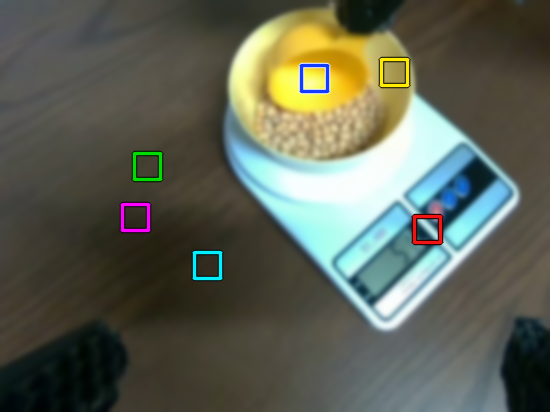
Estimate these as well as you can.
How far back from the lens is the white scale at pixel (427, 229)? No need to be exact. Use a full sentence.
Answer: From where the picture was taken, the white scale at pixel (427, 229) is about 28 cm away.
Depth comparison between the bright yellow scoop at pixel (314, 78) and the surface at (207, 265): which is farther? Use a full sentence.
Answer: Of the bright yellow scoop at pixel (314, 78) and the surface at (207, 265), the more remote from the camera is the surface at (207, 265).
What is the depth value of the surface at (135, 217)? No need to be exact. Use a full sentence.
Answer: The distance from the camera to the surface at (135, 217) is 33 cm.
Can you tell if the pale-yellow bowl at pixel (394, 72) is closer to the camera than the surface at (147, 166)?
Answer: Yep
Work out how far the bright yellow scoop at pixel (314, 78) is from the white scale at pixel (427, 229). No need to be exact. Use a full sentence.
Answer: distance from the bright yellow scoop at pixel (314, 78) to the white scale at pixel (427, 229) is roughly 13 cm
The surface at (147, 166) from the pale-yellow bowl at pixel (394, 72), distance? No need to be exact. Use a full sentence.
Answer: The distance of the surface at (147, 166) from the pale-yellow bowl at pixel (394, 72) is about 21 cm.
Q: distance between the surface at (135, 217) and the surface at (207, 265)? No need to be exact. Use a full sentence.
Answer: A string stretched from the surface at (135, 217) to the surface at (207, 265) would measure 7 cm.
